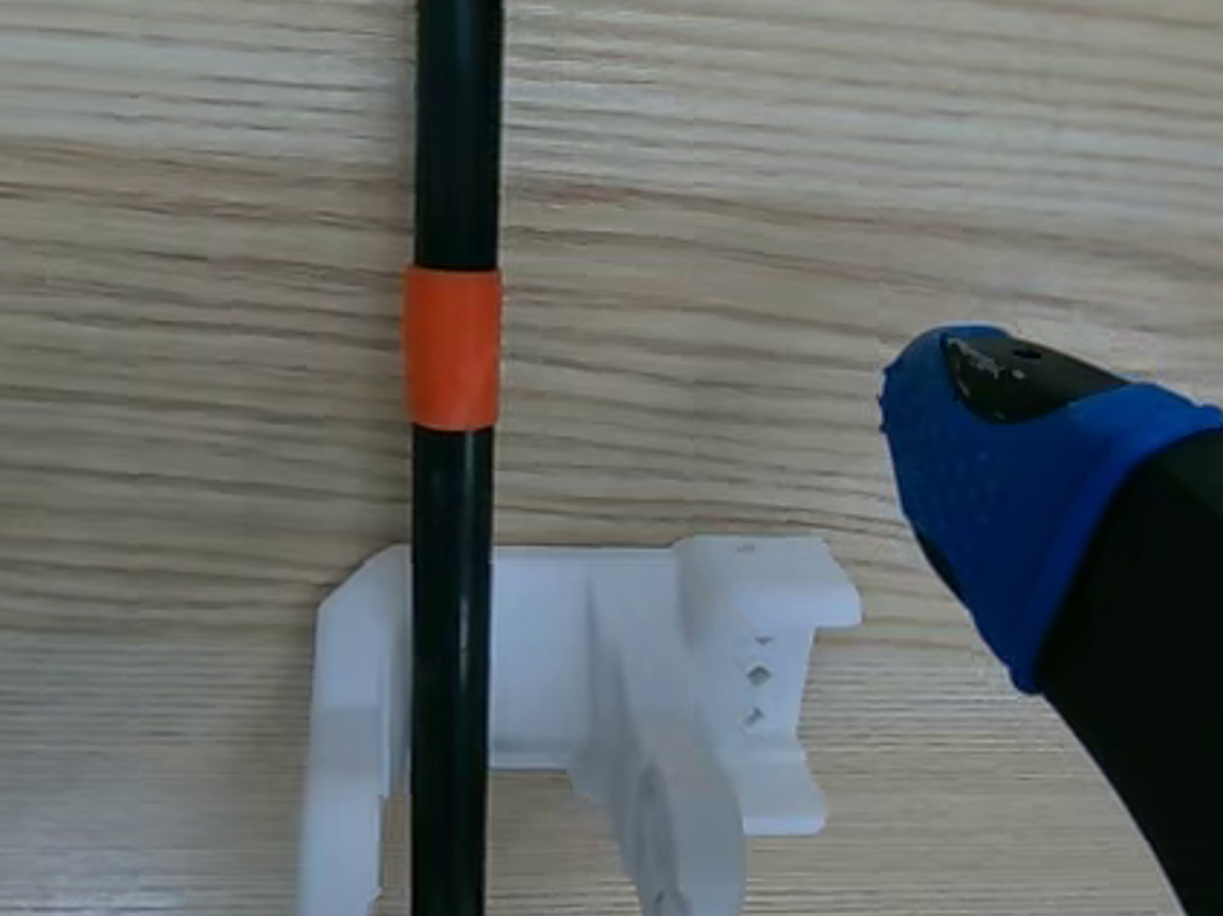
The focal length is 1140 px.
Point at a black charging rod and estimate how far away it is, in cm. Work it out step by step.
Pixel: (458, 18)
Opposite edges: (403, 292), (498, 293)
Apparent span = √((498 − 403)² + (293 − 292)²) = 95 px
Physical span ≈ 1.3 cm
Distance from the camera = focal length × physical span ÷ apparent span = 1140 × 1.3 ÷ 95 = 15.6 cm
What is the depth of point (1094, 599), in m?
0.09
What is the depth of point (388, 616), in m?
0.18
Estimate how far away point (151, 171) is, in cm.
17.0
